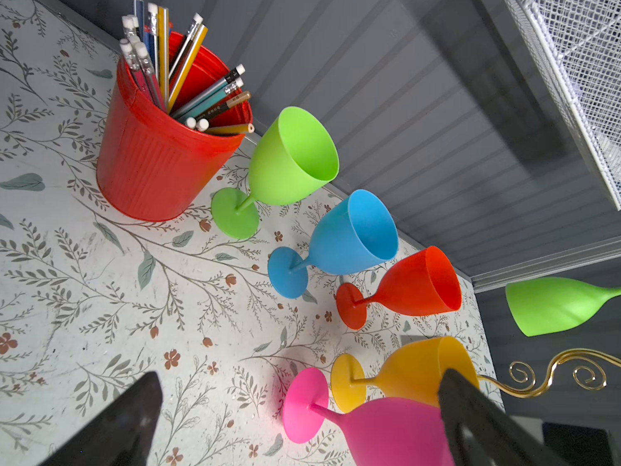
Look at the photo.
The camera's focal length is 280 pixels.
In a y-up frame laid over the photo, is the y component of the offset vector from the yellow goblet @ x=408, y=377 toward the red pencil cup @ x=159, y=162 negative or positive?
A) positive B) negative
A
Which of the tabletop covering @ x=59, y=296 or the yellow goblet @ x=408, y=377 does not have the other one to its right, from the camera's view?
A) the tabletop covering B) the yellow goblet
B
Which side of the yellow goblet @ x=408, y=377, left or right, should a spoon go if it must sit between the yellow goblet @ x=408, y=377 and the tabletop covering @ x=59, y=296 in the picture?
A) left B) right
A
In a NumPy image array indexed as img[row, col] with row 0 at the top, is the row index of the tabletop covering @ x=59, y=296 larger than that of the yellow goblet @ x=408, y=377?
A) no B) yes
A
